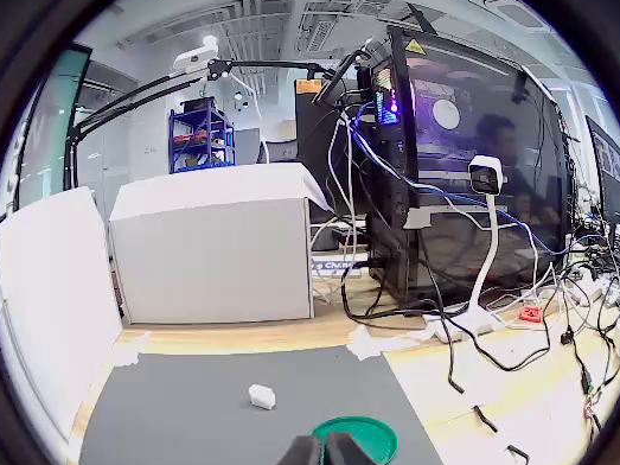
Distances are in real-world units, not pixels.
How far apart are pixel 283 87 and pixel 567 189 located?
184.16 inches

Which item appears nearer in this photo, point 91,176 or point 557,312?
point 557,312

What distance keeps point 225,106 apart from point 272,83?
2.613ft

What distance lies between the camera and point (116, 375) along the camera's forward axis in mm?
346

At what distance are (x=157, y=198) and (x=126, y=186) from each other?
88mm

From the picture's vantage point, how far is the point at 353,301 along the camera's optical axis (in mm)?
579

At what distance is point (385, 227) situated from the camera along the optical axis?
0.565 metres

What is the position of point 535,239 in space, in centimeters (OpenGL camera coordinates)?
(45.3, 0.0, -52.1)

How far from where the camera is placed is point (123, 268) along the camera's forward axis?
1.568 ft

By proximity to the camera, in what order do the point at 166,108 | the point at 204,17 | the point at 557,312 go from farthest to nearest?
the point at 166,108
the point at 204,17
the point at 557,312

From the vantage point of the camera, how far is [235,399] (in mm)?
330

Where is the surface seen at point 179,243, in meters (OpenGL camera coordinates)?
(-0.199, -0.014, -0.480)

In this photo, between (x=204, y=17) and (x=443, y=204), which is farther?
(x=204, y=17)

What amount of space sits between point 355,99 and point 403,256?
0.316 metres

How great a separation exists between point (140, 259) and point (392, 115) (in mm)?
463

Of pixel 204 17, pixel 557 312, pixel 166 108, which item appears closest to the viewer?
pixel 557 312

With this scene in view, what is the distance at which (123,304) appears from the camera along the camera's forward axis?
49.4 cm

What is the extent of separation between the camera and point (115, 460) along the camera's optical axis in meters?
0.176

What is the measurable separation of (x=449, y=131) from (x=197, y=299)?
0.484 m

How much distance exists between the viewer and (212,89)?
14.959ft

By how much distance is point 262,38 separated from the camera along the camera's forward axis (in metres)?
3.964

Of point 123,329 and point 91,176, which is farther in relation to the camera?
point 91,176

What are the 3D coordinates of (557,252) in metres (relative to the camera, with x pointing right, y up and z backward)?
(0.568, -0.027, -0.542)
